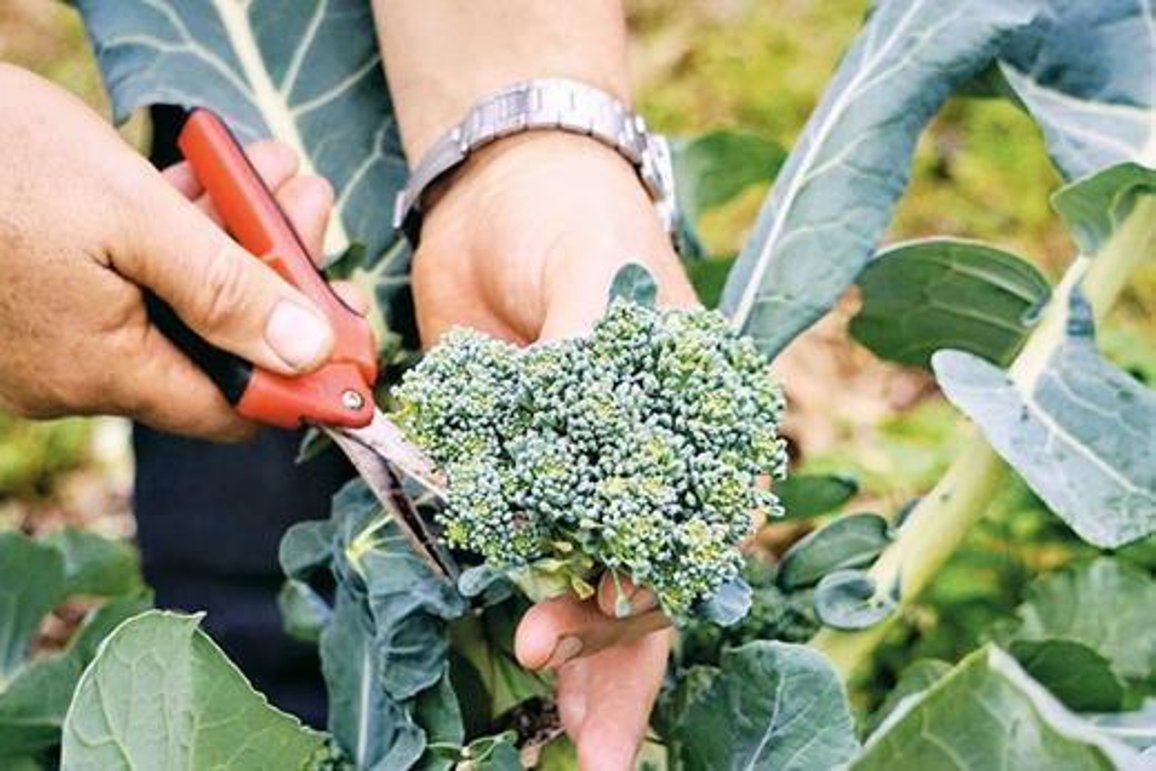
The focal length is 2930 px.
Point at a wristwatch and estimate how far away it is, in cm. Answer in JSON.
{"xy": [543, 116], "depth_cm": 98.7}
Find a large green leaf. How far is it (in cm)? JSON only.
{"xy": [1068, 432], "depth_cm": 95.1}
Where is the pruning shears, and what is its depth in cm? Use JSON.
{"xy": [312, 389], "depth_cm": 93.8}
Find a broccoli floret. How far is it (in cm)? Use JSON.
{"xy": [603, 447], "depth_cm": 80.4}
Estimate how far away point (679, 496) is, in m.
0.803
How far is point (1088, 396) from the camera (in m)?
0.958
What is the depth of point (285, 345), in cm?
93.0
